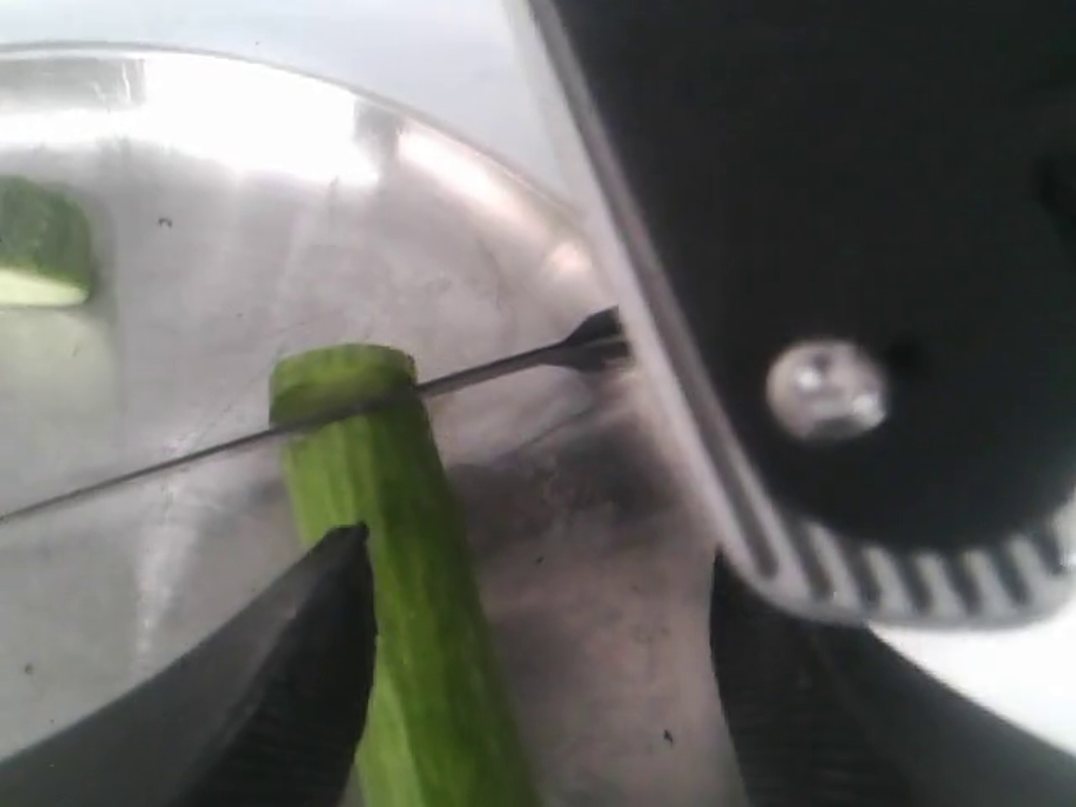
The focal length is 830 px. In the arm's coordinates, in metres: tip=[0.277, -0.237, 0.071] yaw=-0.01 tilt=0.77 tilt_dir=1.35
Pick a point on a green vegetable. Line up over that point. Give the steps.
Green vegetable: pixel (394, 555)
Going straight down, the gripper lands at: (494, 619)
Error right in the picture: about -0.022 m
Error up in the picture: about 0.005 m
Picture right, in the arm's axes = (cos(yaw), sin(yaw)) = (cos(-0.01), sin(-0.01)) = (1.000, -0.010)
Picture up, in the arm's axes = (-sin(yaw), cos(yaw)) = (0.010, 1.000)
Move = error right * picture right + error up * picture up = -0.022 * (1.000, -0.010) + 0.005 * (0.010, 1.000) = (-0.022, 0.005) m
Target = tip + move = (0.277, -0.237) + (-0.022, 0.005) = (0.255, -0.232) m
Length of the move = sqrt((-0.022)^2 + 0.005^2) = 0.023 m
Lined up before the move (within 0.02 m)? 0.023 >= 0.02, so no
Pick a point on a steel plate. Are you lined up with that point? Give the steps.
Steel plate: pixel (202, 187)
Going straight down, the gripper lands at: (494, 619)
Error right in the picture: about -0.068 m
Error up in the picture: about 0.090 m
Picture right, in the arm's axes = (cos(yaw), sin(yaw)) = (cos(-0.01), sin(-0.01)) = (1.000, -0.010)
Picture up, in the arm's axes = (-sin(yaw), cos(yaw)) = (0.010, 1.000)
Move = error right * picture right + error up * picture up = -0.068 * (1.000, -0.010) + 0.090 * (0.010, 1.000) = (-0.067, 0.091) m
Target = tip + move = (0.277, -0.237) + (-0.067, 0.091) = (0.210, -0.146) m
Length of the move = sqrt((-0.067)^2 + 0.091^2) = 0.113 m
Lined up (within 0.02 m)? 0.113 >= 0.02, so no
